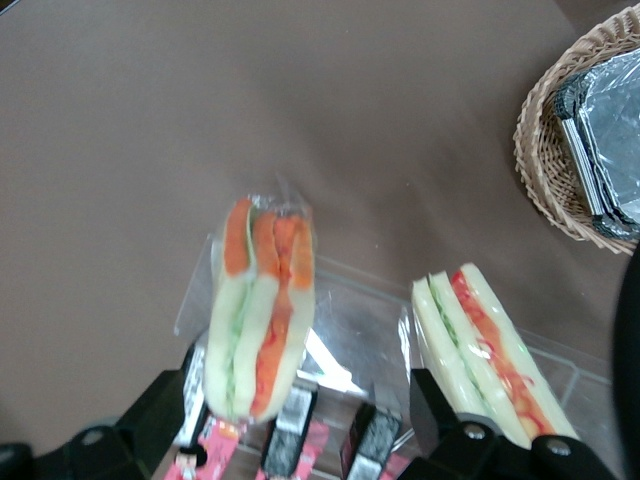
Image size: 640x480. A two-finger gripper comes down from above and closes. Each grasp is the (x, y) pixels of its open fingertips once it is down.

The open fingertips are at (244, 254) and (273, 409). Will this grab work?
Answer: No

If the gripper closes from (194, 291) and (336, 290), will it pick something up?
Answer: Yes

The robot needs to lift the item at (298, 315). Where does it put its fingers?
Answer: [[191, 320], [326, 342]]

